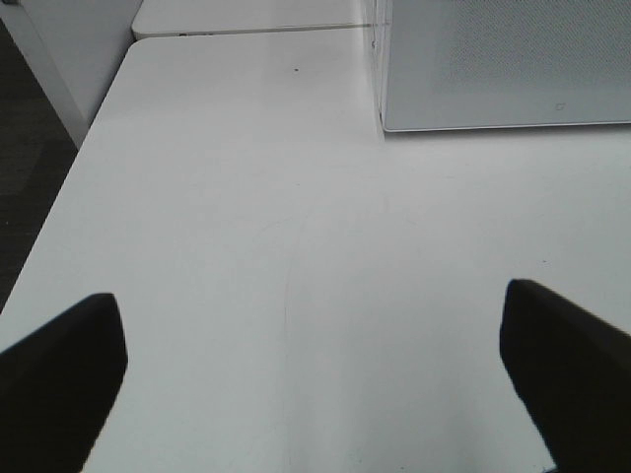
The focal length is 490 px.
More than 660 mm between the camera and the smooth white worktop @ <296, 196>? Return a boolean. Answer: False
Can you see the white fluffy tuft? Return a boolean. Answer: False
